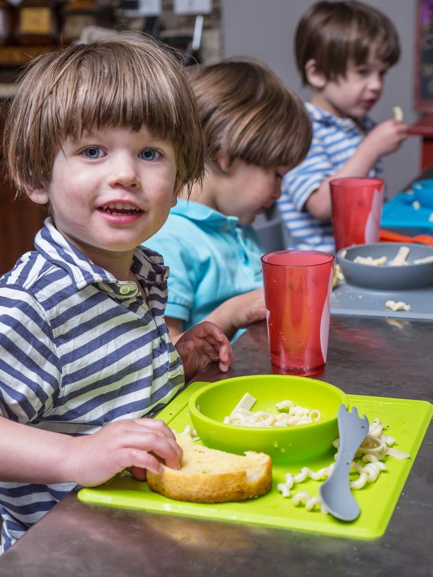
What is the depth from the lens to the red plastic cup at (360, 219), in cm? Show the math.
Opposite edges: (356, 177), (356, 245)
Physical span parallel to the image plane ≈ 12.5 cm
Span in pixels = 245 - 177 = 68 px
Focal length ≈ 790 px
Distance = focal length × physical span / span in pixels = 790 × 12.5 / 68 = 145.2 cm
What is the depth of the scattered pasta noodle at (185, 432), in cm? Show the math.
Opposite edges: (172, 429), (198, 436)
Physical span parallel to the image plane ≈ 2.7 cm
Span in pixels = √((198 - 172)² + (436 - 429)²) = 27 px
Distance = focal length × physical span / span in pixels = 790 × 2.7 / 27 = 79.0 cm
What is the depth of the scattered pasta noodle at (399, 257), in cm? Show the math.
Opposite edges: (406, 246), (393, 265)
Physical span parallel to the image plane ≈ 4.1 cm
Span in pixels = √((406 - 393)² + (265 - 246)²) = 23 px
Distance = focal length × physical span / span in pixels = 790 × 4.1 / 23 = 140.8 cm
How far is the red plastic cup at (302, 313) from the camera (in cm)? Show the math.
Opposite edges: (298, 250), (293, 375)
Physical span parallel to the image plane ≈ 15.0 cm
Span in pixels = √((298 - 293)² + (375 - 250)²) = 125 px
Distance = focal length × physical span / span in pixels = 790 × 15.0 / 125 = 94.8 cm
